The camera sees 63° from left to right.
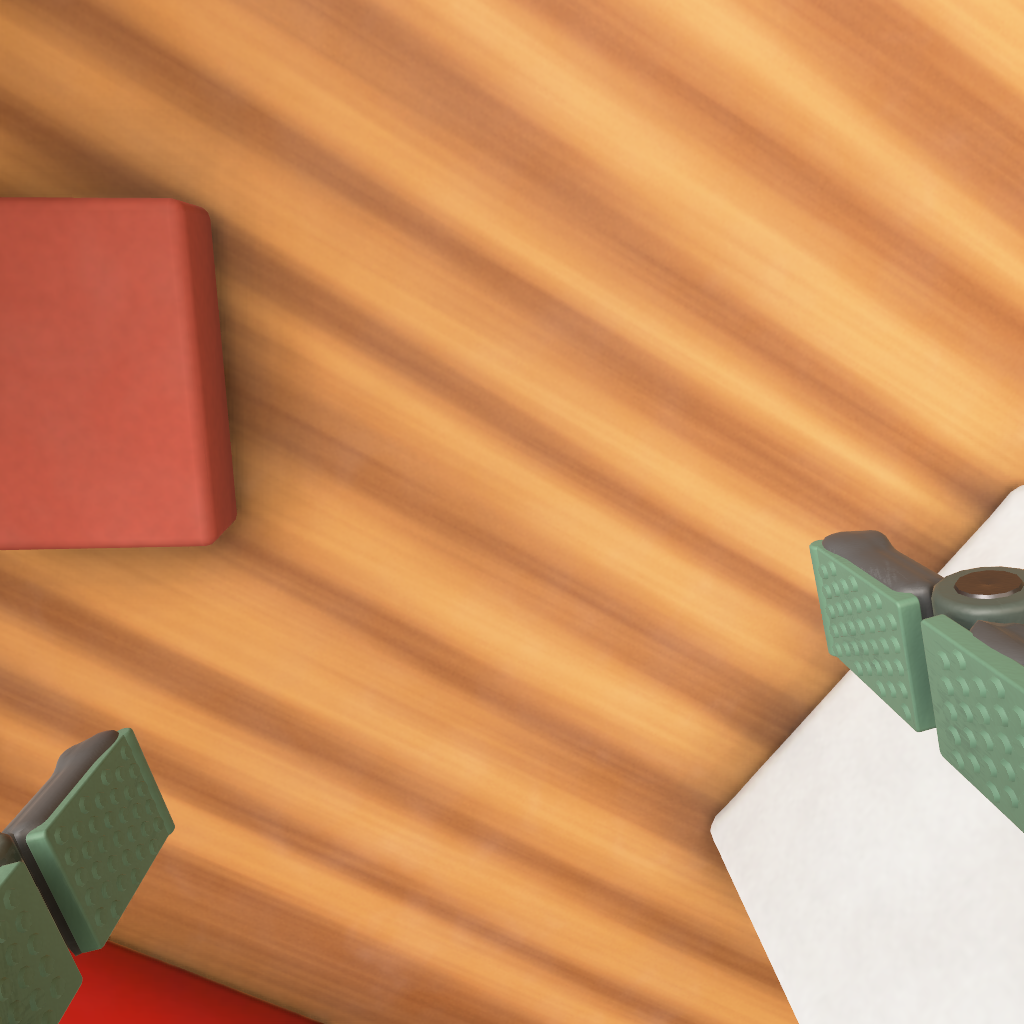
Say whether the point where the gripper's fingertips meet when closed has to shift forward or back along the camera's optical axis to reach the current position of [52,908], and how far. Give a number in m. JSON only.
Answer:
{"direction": "back", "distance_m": 0.029}

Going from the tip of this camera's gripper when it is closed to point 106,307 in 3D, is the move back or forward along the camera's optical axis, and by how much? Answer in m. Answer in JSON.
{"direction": "forward", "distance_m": 0.134}

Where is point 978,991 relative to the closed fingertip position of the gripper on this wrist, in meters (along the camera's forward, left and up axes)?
(0.091, -0.151, -0.114)

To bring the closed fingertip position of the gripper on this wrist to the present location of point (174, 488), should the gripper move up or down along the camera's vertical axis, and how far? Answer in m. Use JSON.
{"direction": "up", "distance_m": 0.044}

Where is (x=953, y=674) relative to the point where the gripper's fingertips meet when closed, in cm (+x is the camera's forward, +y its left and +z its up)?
(-4.9, -6.9, 1.2)

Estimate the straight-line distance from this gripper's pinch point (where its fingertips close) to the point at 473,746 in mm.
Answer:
246

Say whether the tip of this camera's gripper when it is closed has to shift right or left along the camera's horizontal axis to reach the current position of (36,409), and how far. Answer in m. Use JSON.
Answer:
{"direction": "left", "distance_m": 0.170}

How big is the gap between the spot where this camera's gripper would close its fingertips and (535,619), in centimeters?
22.0

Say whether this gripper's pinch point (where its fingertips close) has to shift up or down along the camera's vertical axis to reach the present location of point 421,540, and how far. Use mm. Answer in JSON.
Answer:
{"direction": "up", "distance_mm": 23}

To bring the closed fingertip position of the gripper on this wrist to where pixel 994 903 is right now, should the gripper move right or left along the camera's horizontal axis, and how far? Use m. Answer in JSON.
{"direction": "right", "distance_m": 0.164}

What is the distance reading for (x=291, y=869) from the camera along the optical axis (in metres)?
0.413

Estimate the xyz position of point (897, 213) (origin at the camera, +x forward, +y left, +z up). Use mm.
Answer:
(350, -161, 125)

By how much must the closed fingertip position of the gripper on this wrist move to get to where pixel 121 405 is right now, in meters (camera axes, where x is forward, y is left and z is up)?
(0.143, 0.139, 0.075)

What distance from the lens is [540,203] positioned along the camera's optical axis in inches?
13.39

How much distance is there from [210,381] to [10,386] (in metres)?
0.069

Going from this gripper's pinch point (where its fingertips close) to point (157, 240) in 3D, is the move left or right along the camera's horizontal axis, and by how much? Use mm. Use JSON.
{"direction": "left", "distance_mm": 120}

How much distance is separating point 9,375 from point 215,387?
0.071 meters

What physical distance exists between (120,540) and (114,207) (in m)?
0.123

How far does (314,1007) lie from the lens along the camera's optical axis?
0.436 metres

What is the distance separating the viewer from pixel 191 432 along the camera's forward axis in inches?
12.43
